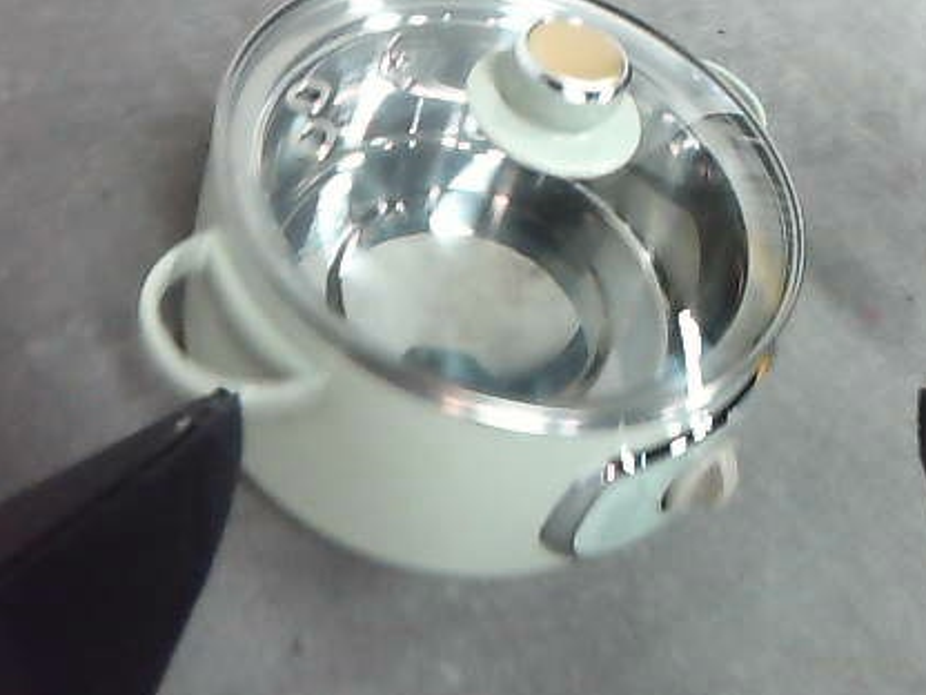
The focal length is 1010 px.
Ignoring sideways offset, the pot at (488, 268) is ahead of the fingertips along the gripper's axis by 37 cm.
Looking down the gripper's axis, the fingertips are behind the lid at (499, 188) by 38 cm.
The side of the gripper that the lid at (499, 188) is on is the left.
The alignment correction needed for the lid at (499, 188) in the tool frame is 4 cm to the left and 10 cm down.
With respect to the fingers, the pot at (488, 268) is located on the left.
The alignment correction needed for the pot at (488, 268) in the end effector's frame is 5 cm to the left and 14 cm down.
